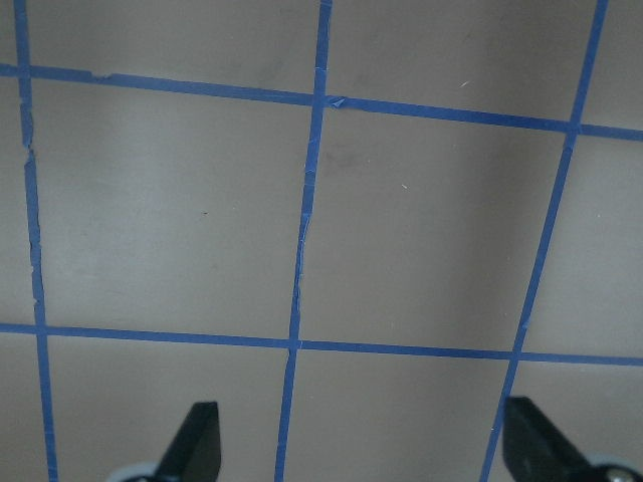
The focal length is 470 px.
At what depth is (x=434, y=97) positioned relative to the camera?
1.344ft

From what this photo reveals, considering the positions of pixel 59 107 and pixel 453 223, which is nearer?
pixel 59 107

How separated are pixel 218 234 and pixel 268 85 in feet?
0.460

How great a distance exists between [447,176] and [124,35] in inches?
11.87

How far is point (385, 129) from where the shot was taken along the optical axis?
41.5 cm

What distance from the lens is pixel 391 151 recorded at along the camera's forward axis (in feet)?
1.380

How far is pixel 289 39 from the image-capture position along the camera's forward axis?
38.7 centimetres

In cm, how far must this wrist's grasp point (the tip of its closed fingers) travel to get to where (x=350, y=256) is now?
29.1

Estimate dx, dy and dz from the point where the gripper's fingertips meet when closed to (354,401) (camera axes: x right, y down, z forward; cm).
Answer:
(2.1, 11.1, 33.6)

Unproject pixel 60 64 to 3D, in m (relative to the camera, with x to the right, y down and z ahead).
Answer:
(-0.215, -0.146, 0.380)

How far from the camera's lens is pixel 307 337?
0.470 m

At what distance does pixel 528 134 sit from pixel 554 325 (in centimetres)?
20.4

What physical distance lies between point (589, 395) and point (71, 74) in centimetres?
60.5

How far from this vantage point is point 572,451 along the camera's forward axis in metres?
0.112

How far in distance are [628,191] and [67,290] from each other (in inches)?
21.37

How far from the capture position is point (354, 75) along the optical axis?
1.311 ft

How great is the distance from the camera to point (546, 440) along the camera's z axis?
11.8 centimetres

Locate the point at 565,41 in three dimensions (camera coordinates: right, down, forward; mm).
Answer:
(210, -175, 403)

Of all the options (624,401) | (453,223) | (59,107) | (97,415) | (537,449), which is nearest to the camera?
(537,449)

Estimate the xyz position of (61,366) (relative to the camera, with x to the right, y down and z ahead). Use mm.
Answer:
(-258, 122, 459)

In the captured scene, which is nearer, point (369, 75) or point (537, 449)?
point (537, 449)

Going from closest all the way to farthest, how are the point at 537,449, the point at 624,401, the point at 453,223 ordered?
the point at 537,449, the point at 453,223, the point at 624,401

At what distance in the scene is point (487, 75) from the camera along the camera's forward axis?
407 millimetres

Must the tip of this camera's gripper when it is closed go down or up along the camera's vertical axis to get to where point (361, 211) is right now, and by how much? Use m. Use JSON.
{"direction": "up", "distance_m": 0.087}

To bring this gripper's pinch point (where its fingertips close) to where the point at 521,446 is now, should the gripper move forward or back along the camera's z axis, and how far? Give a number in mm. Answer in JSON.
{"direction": "back", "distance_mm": 29}

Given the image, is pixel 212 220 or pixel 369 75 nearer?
pixel 369 75

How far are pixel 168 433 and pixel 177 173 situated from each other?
0.277 m
